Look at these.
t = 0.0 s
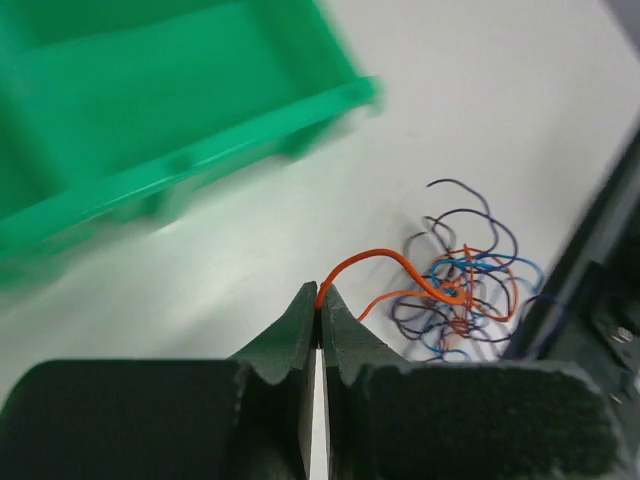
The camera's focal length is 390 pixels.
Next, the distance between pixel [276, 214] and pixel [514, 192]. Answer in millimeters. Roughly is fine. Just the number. 216
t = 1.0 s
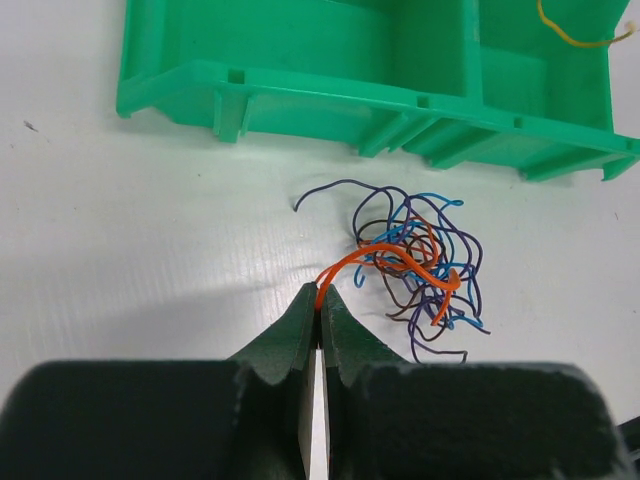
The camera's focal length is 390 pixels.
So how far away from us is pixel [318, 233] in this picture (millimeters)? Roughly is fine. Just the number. 251
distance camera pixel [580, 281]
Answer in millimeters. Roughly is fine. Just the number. 320
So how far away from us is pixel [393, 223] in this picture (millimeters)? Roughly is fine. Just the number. 268
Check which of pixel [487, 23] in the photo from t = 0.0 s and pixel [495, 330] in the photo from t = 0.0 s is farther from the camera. pixel [487, 23] in the photo from t = 0.0 s
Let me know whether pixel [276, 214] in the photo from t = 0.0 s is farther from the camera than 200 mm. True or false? true
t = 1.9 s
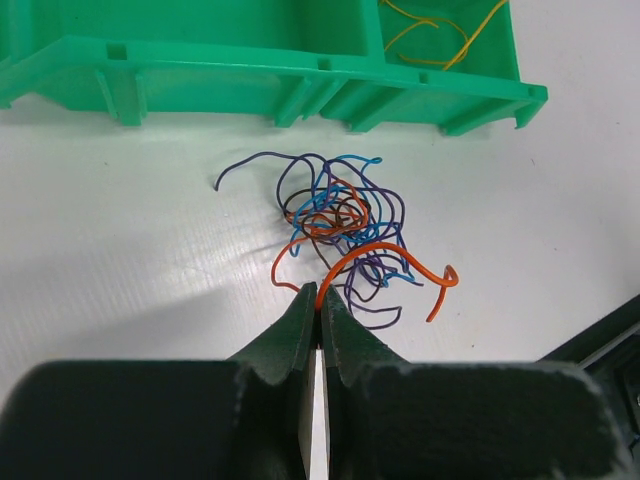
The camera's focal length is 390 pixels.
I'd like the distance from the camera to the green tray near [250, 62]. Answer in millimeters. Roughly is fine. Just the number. 171
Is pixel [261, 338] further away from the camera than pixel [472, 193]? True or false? false
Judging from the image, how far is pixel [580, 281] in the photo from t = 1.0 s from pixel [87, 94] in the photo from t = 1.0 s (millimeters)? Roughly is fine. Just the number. 376
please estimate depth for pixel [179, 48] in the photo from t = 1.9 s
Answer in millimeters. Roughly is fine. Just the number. 160
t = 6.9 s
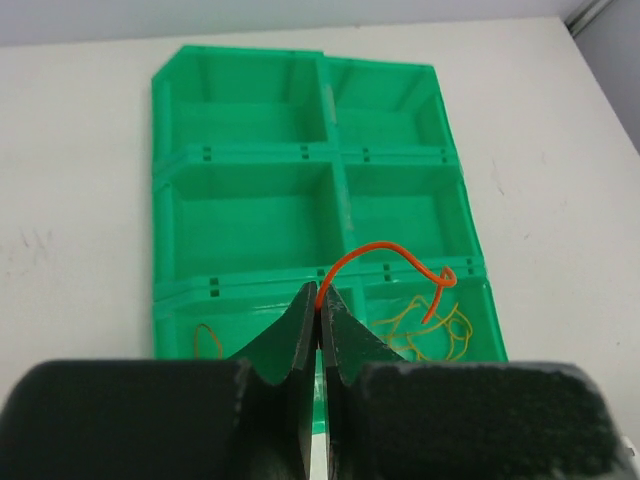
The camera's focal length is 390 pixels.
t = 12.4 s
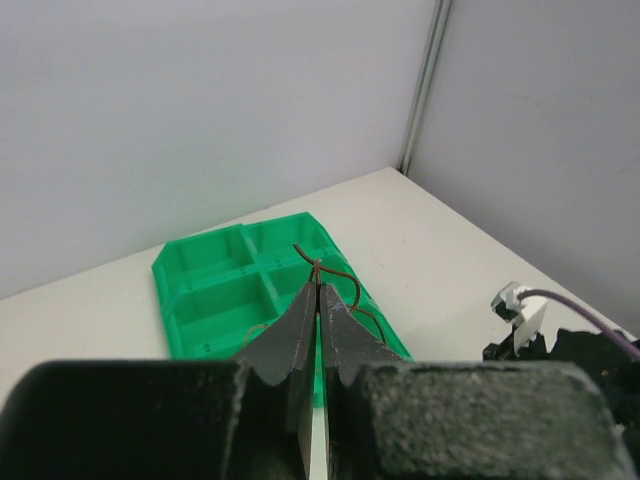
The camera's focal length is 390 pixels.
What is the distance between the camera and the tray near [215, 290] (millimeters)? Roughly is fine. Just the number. 647
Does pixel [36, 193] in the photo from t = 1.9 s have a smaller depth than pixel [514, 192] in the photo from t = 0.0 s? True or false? true
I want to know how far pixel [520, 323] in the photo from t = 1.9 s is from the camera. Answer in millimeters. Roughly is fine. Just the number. 337
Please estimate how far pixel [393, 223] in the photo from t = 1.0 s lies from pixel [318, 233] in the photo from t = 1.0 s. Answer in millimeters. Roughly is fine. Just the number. 54
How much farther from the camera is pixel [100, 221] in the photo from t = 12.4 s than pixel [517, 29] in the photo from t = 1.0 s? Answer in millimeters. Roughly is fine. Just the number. 406
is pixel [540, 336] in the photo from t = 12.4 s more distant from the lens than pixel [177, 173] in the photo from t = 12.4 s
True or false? false
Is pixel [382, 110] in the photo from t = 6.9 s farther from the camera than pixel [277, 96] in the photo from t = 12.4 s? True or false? false
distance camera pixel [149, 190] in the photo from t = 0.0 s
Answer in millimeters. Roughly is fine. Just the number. 139
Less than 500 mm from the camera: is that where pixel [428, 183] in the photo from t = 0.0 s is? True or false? true
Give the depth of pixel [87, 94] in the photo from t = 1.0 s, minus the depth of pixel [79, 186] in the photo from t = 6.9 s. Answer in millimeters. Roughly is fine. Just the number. -171
